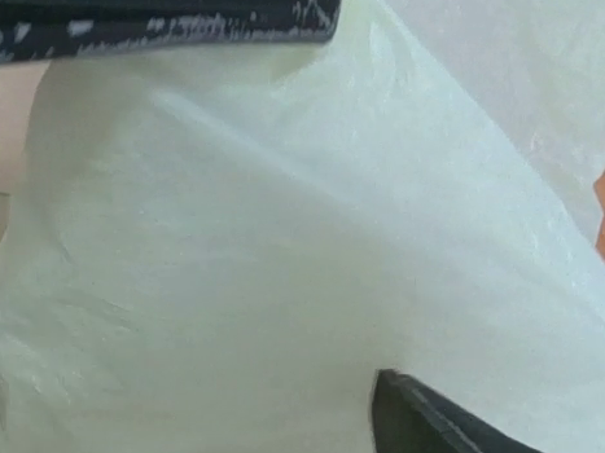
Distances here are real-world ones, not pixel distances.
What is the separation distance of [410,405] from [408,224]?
3.0 centimetres

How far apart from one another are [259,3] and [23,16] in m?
0.04

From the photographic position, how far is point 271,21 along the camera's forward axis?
11.4cm

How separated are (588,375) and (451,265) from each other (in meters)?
0.04

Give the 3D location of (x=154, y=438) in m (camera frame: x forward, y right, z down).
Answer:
(0.148, -0.027, 0.039)

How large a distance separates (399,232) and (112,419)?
60mm

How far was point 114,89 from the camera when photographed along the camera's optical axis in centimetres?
12.2

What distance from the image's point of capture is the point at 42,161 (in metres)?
0.13

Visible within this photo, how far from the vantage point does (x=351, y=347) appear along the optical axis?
0.484 feet

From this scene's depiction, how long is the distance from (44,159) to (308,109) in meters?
0.04

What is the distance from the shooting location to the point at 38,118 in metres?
0.13

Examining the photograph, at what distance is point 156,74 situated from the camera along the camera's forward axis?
0.397 ft

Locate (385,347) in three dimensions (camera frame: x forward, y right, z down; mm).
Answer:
(149, 14, 21)

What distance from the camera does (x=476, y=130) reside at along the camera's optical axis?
148mm

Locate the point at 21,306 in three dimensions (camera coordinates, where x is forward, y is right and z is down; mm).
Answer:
(134, -47, 13)

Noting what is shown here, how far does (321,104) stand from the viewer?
5.23 inches

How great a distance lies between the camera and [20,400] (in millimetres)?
141
